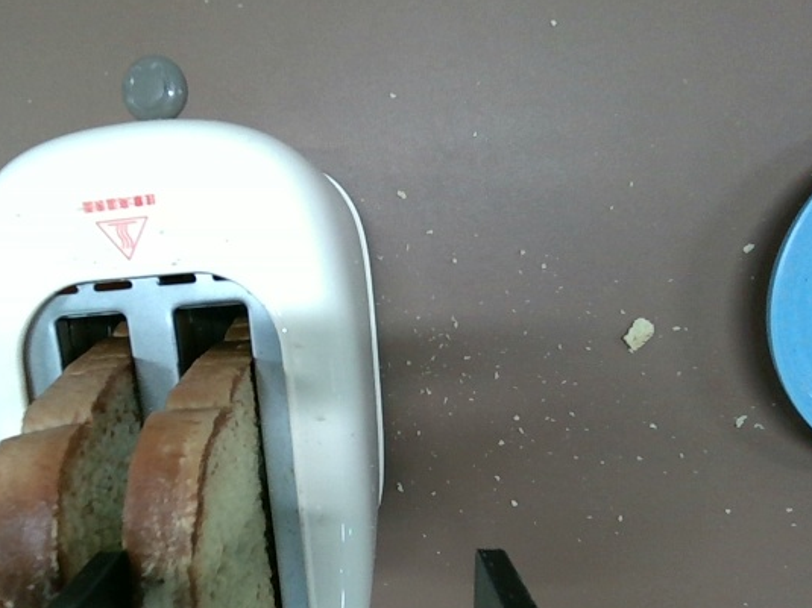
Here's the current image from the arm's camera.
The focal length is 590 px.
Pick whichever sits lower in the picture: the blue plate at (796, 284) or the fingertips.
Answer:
The fingertips.
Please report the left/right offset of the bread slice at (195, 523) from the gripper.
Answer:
Left by 0.026 meters.
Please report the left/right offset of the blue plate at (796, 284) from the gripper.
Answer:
Right by 0.255 meters.
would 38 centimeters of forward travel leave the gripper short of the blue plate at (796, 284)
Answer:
Nope.
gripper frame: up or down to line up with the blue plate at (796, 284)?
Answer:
Up.
